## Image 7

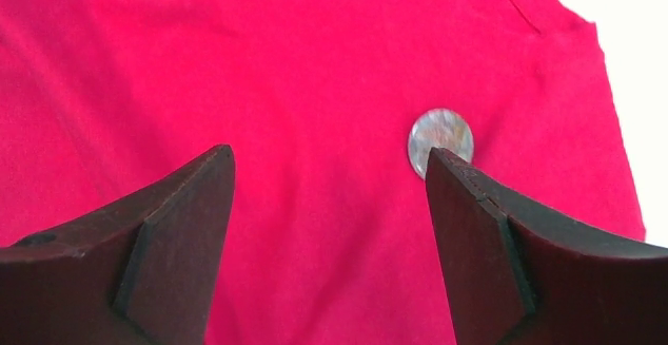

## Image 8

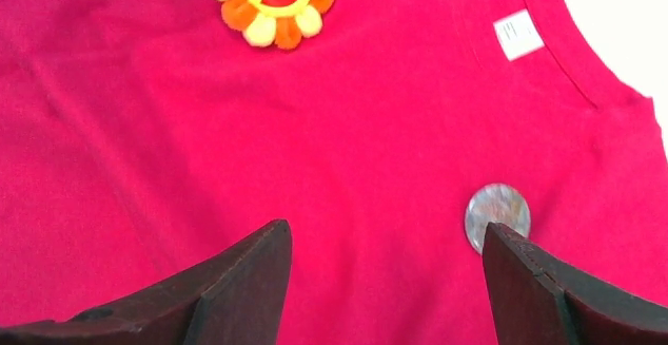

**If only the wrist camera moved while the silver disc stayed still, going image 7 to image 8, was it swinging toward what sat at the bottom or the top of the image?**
The top

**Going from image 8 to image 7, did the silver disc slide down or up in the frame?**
Up

